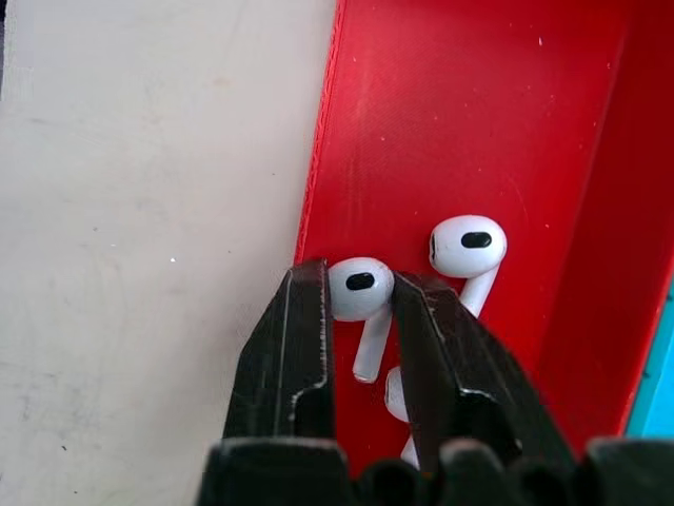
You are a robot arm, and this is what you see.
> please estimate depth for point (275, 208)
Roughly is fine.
Its depth is about 11 cm.
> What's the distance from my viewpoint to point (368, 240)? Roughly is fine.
It's about 12 cm away.
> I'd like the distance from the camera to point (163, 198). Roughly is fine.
About 11 cm.
